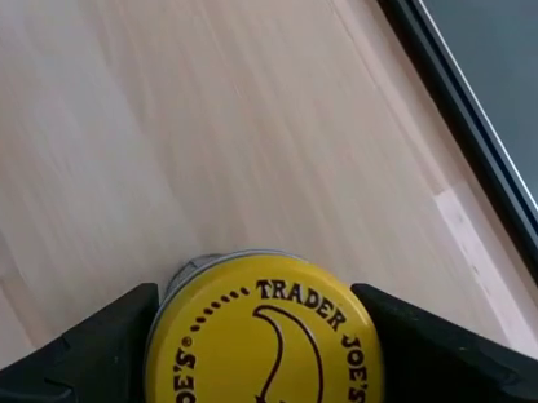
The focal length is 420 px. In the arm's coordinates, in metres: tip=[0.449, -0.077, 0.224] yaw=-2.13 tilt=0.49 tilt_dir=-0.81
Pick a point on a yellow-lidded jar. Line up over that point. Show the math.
Yellow-lidded jar: pixel (265, 357)
Spot straight below the gripper: (258, 300)
Offset right in the image ≈ -0.005 m
Offset up in the image ≈ -0.009 m
Image right, in the arm's axes = (cos(yaw), sin(yaw)) = (cos(-2.13), sin(-2.13)) = (-0.531, -0.848)
Image up, in the arm's axes = (-sin(yaw), cos(yaw)) = (0.848, -0.531)
Move = offset right · image right + offset up · image up = -0.005 · (-0.531, -0.848) + (-0.009) · (0.848, -0.531) = (-0.005, 0.009) m
Target = tip + move = (0.449, -0.077) + (-0.005, 0.009) = (0.444, -0.068) m
Length of the move = √((-0.005)² + 0.009²) = 0.010 m
Lined up already (within 0.02 m)? 0.010 < 0.02, so yes
